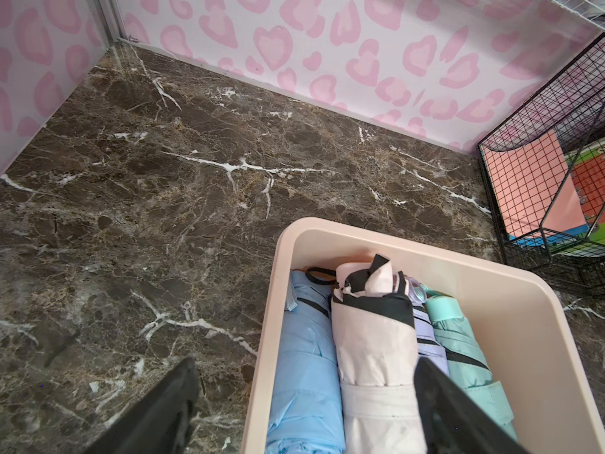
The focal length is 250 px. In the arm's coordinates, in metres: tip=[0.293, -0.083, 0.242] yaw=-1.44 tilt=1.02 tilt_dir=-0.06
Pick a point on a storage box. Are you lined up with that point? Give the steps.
Storage box: pixel (511, 306)
Going straight down, the gripper lands at: (266, 375)
Gap right in the image ≈ 0.284 m
Gap up in the image ≈ 0.067 m
Image right, in the arm's axes = (cos(yaw), sin(yaw)) = (cos(-1.44), sin(-1.44)) = (0.130, -0.991)
Image up, in the arm's axes = (-sin(yaw), cos(yaw)) = (0.991, 0.130)
Move = gap right × image right + gap up × image up = 0.284 × (0.130, -0.991) + 0.067 × (0.991, 0.130) = (0.103, -0.273) m
New position = tip + move = (0.293, -0.083) + (0.103, -0.273) = (0.396, -0.356) m
Length of the move = √(0.103² + (-0.273)²) = 0.292 m
Lined up (within 0.02 m)? 0.292 ≥ 0.02, so no
